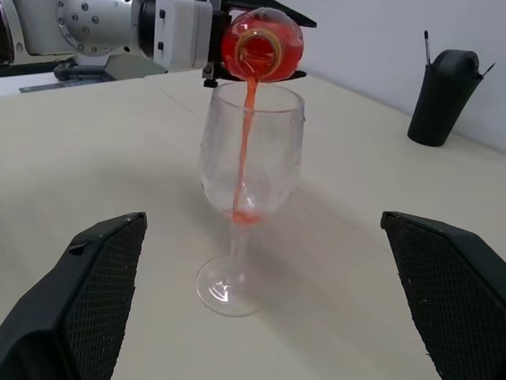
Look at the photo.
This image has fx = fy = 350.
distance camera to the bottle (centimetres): 24.4
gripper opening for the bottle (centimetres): 6.0
